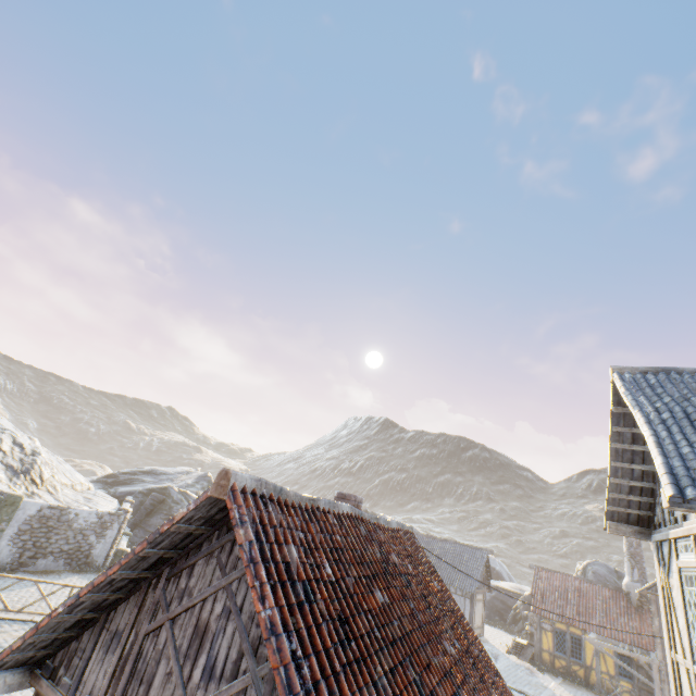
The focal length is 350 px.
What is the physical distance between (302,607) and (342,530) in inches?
90.2

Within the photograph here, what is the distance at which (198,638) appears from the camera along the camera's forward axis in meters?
4.02

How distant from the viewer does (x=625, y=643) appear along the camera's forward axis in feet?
69.5

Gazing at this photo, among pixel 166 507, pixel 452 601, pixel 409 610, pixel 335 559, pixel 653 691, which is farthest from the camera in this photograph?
pixel 166 507

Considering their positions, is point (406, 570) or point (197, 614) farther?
point (406, 570)

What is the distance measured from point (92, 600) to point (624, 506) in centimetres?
1017

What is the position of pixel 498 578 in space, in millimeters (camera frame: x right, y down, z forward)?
(19314, 29494, 44625)

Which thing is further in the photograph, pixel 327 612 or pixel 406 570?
pixel 406 570

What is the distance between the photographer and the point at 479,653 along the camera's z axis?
7625mm

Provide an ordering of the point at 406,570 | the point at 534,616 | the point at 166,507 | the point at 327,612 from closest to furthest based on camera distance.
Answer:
the point at 327,612
the point at 406,570
the point at 534,616
the point at 166,507

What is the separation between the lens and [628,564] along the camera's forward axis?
954 inches

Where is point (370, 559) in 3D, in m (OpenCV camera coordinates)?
(0.38, 3.64, 6.00)

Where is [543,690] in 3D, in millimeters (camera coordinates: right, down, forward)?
(10632, 18627, 18953)

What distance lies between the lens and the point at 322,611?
3889 mm

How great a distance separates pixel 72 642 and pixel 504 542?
9052cm

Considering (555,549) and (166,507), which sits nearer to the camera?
(166,507)

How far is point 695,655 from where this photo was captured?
17.9 ft

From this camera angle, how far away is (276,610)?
3348mm

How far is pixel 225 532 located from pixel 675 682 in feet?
27.5

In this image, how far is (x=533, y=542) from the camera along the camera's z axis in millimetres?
79250

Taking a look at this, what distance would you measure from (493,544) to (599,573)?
51157mm

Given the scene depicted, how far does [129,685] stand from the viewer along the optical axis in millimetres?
4090

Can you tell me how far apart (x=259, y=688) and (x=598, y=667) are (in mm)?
29156
